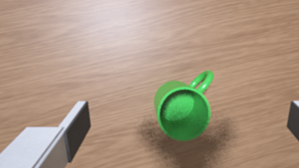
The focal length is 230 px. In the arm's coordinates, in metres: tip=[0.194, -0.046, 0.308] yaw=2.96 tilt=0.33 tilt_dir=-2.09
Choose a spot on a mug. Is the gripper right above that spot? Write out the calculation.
Mug: pixel (183, 107)
Going straight down, the gripper lands at: (156, 76)
Gap right in the picture ≈ 0.045 m
Gap up in the picture ≈ -0.053 m
Picture right, in the arm's axes = (cos(yaw), sin(yaw)) = (cos(2.96), sin(2.96)) = (-0.984, 0.181)
Picture up, in the arm's axes = (-sin(yaw), cos(yaw)) = (-0.181, -0.984)
Move = gap right × picture right + gap up × picture up = 0.045 × (-0.984, 0.181) + (-0.053) × (-0.181, -0.984) = (-0.035, 0.060) m
New position = tip + move = (0.194, -0.046) + (-0.035, 0.060) = (0.159, 0.014) m
Distance to move = √((-0.035)² + 0.060²) = 0.069 m
Lined up (within 0.02 m)? 0.069 ≥ 0.02, so no
